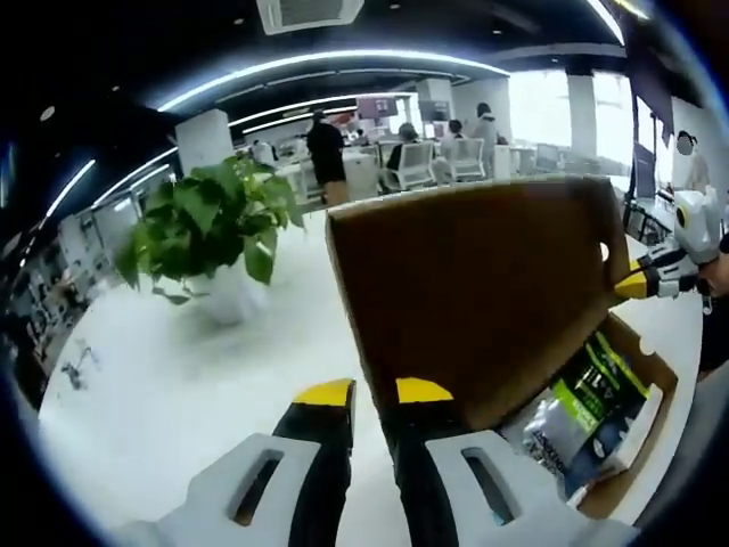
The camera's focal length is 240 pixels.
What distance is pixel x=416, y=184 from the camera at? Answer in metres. Approximately 2.647 metres.
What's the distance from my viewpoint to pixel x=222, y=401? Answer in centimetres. I'd say 25.9 centimetres.
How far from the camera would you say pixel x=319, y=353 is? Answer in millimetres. 332 millimetres, roughly.
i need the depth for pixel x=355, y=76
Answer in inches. About 166.8 inches from the camera.
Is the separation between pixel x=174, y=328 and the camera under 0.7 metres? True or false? true
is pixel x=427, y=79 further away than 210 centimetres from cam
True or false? true
